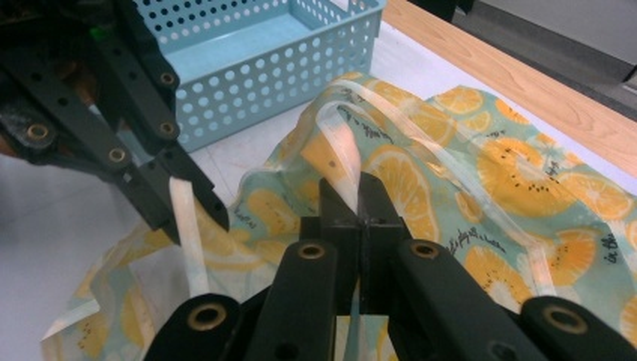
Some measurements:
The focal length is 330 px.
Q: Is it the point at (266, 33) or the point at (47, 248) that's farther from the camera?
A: The point at (266, 33) is the more distant one.
